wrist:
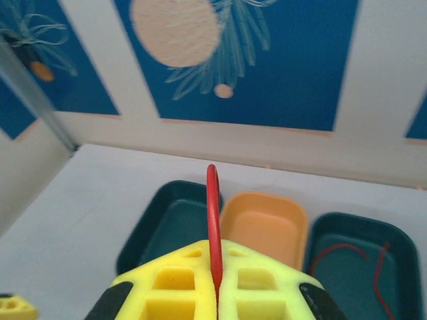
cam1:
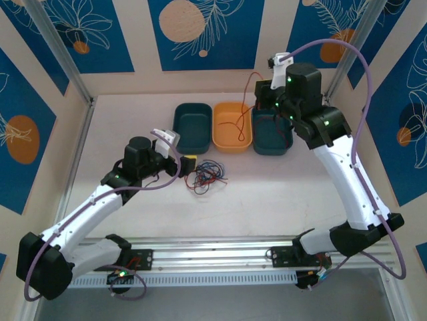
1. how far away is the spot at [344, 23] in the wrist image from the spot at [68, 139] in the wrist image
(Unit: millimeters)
853 millimetres
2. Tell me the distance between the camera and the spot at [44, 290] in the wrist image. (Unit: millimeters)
552 millimetres
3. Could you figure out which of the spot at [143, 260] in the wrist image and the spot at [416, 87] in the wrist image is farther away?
the spot at [143, 260] in the wrist image
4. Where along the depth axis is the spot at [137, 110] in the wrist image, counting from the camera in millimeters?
685 millimetres
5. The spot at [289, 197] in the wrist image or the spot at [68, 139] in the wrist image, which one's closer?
the spot at [289, 197] in the wrist image
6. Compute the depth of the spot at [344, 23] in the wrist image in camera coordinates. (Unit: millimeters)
387 millimetres
